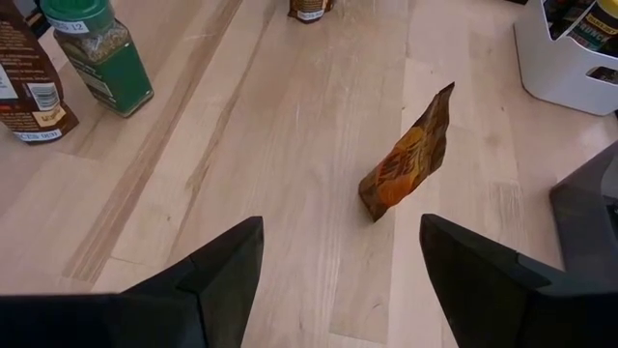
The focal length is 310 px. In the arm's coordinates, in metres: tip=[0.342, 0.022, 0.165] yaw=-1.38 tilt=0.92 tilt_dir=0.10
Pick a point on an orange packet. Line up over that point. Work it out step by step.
Orange packet: at (406, 164)
Where the gripper would land: (298, 307)
Offset right in the picture ≈ 0.078 m
Offset up in the picture ≈ 0.096 m
Picture right, in the arm's axes = (cos(yaw), sin(yaw)) = (cos(-1.38), sin(-1.38)) = (0.190, -0.982)
Picture up, in the arm's axes = (-sin(yaw), cos(yaw)) = (0.982, 0.190)
Move = offset right · picture right + offset up · picture up = 0.078 · (0.190, -0.982) + 0.096 · (0.982, 0.190) = (0.109, -0.058) m
New position = tip + move = (0.342, 0.022) + (0.109, -0.058) = (0.451, -0.036) m
Distance to move = √(0.109² + (-0.058)²) = 0.123 m
Already lined up (within 0.02 m)? 0.123 ≥ 0.02, so no
